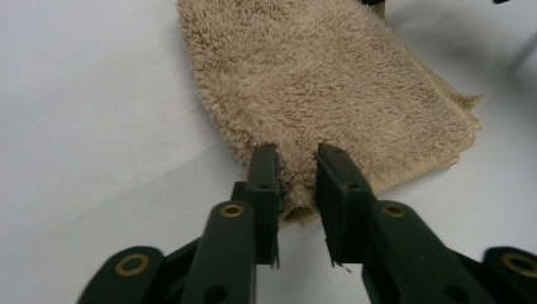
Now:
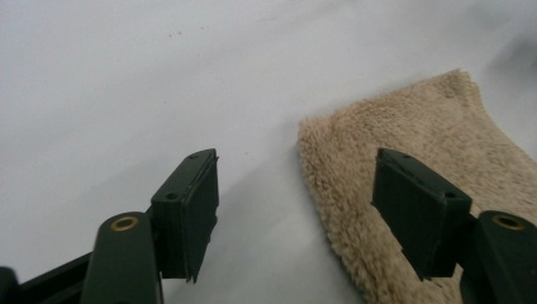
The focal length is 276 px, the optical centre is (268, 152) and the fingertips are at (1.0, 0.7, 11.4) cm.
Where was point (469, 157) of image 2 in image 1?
[352, 38]
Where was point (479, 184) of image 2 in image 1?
[357, 63]
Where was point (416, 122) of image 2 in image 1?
[309, 2]
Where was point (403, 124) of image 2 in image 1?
[295, 3]
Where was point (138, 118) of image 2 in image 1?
out of view
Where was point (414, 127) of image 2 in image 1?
[306, 7]
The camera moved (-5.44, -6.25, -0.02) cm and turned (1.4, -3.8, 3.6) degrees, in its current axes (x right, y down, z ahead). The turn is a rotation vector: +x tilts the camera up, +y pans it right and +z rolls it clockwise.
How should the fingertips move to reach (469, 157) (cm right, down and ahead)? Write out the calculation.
Match in image 1: (352, 38)
Lens distortion: small
Without the rotation = (352, 38) rotated by (-1.4, 3.8, -3.6) degrees = (364, 38)
Disparity in y = 38 − 157 = -119 px
Pixels from centre = 38 − 152 = -114 px
Depth = (focal length × move down − pixels from centre × move ahead) ÷ disparity = (276 × (-6.25) − (-114) × (-0.02)) ÷ (-119) = (-1725 − 2.28) ÷ (-119) = -1727.28 ÷ (-119) = 14.5 cm
Right of the camera = (x − centre x) × depth ÷ focal length = (469 − 268) × 14.5 ÷ 276 = 10.6 cm
Down from the camera = (y − centre y) × depth ÷ focal length = (157 − 152) × 14.5 ÷ 276 = 0.3 cm
From the fingertips = (right, down, depth) − fingertips = (10.6, 0.3, 14.5) − (1.0, 0.7, 11.4) = (9.6, -0.4, 3.1) cm
If I closed now, would that point be between the fingertips? no
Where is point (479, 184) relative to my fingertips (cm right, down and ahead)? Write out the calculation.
Match in image 1: (357, 63)
Lens distortion: small
Without the rotation = (357, 63) rotated by (-1.4, 3.8, -3.6) degrees = (371, 62)
Disparity in y = 62 − 184 = -122 px
Pixels from centre = 62 − 152 = -90 px
Depth = (focal length × move down − pixels from centre × move ahead) ÷ disparity = (276 × (-6.25) − (-90) × (-0.02)) ÷ (-122) = (-1725 − 1.8) ÷ (-122) = -1726.8 ÷ (-122) = 14.2 cm
Right of the camera = (x − centre x) × depth ÷ focal length = (479 − 268) × 14.2 ÷ 276 = 10.9 cm
Down from the camera = (y − centre y) × depth ÷ focal length = (184 − 152) × 14.2 ÷ 276 = 1.6 cm
From the fingertips = (right, down, depth) − fingertips = (10.9, 1.6, 14.2) − (1.0, 0.7, 11.4) = (9.9, 0.9, 2.8) cm
If I closed now, would that point be between the fingertips? no
